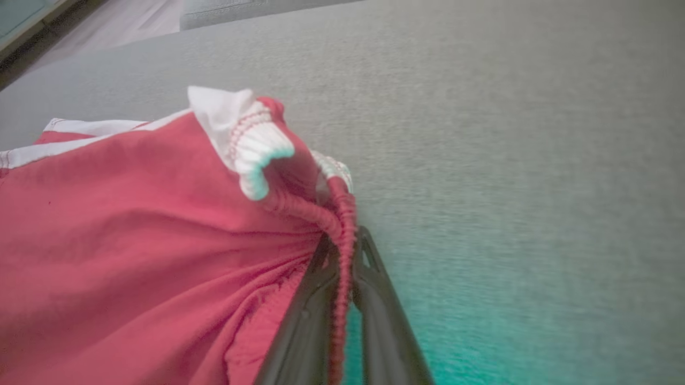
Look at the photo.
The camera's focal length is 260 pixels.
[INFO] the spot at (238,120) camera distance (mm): 81
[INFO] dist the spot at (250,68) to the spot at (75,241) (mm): 168
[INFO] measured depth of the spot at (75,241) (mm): 116
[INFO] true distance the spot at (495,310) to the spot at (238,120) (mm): 114
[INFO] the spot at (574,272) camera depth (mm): 101
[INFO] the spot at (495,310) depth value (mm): 101
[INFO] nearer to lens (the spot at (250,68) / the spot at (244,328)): spot at (244,328)
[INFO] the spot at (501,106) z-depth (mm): 146
